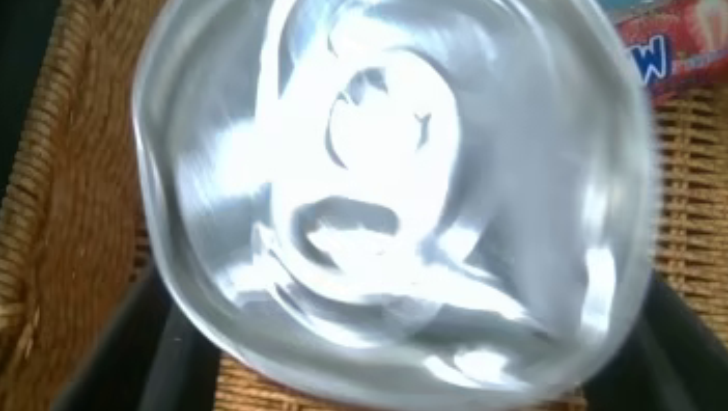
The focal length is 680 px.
Of the point at (48, 187) and the point at (449, 221), is the latter farther from the camera? True or false? False.
Is the point at (652, 42) out past 0.097 m from the camera? True or false? True.
distance from camera to the point at (15, 117)? It's about 0.243 m away.
What's the distance to the point at (660, 81) from the camera position? Roughly 0.214 m.
